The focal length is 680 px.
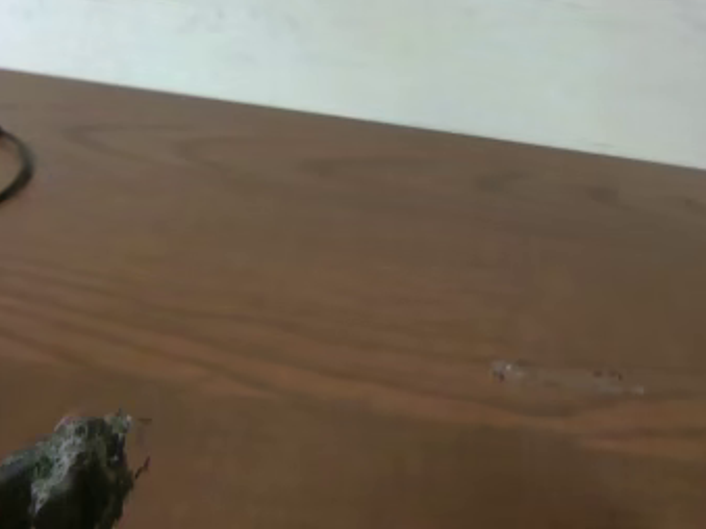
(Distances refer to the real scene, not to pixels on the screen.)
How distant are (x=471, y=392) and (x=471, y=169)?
24.5cm

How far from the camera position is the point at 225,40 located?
0.583m

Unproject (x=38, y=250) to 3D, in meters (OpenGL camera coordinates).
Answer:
(-0.181, 0.008, -0.422)

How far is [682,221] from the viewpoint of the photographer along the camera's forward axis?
0.478m

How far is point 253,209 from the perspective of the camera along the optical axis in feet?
1.544

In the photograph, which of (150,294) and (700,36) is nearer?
(150,294)

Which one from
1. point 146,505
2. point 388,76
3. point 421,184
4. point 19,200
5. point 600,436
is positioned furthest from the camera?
point 388,76

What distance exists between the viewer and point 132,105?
602mm

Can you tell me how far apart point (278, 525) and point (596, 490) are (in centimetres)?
13.5

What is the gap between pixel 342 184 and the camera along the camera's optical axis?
0.504 meters

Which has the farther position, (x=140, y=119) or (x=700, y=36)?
(x=140, y=119)

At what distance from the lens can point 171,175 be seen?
19.74 inches

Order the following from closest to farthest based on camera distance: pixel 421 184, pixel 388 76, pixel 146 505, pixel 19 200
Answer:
pixel 146 505
pixel 19 200
pixel 421 184
pixel 388 76

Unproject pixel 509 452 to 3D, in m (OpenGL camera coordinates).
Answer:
(0.071, -0.086, -0.303)

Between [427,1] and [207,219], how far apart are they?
0.247m

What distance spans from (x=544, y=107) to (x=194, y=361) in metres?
0.362

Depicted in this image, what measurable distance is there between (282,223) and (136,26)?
0.262m

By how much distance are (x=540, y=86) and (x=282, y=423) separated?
0.368m

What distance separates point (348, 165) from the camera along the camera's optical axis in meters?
0.530

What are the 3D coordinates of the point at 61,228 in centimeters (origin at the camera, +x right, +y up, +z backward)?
(-17.7, 2.3, -44.3)

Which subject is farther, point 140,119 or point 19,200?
point 140,119

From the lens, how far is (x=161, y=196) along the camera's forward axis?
479 mm

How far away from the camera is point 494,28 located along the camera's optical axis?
526 mm
